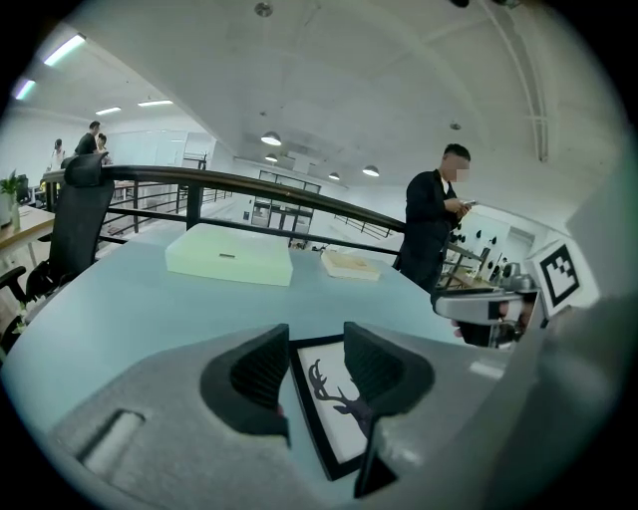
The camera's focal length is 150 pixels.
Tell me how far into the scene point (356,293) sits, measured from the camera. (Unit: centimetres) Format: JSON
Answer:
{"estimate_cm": 44.5}
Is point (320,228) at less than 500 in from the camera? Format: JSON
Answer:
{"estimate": true}
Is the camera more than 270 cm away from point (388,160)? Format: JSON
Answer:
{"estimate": true}
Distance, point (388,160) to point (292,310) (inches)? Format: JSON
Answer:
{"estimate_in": 213.1}
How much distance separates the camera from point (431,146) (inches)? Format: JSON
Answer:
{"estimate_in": 109.9}
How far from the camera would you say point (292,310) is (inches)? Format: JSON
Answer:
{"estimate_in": 12.3}
